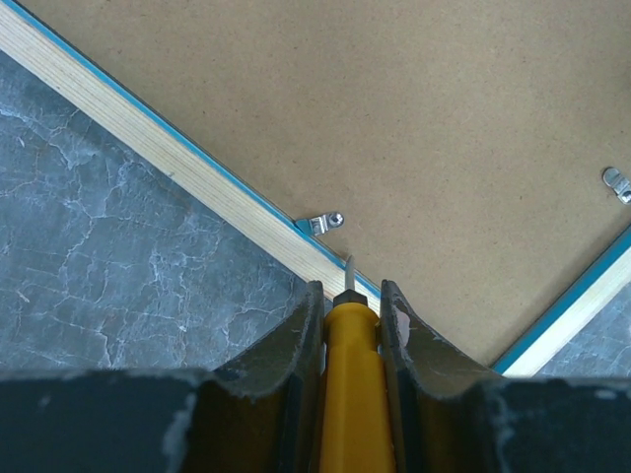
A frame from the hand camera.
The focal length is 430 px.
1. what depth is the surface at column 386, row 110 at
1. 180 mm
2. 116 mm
1
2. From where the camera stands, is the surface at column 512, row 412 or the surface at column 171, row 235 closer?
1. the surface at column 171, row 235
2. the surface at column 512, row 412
2
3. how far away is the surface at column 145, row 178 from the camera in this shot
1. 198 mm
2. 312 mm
1
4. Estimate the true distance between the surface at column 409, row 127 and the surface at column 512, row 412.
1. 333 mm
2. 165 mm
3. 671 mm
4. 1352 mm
2
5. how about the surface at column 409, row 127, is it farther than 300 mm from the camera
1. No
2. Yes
1
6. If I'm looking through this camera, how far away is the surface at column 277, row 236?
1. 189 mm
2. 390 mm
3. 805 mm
1
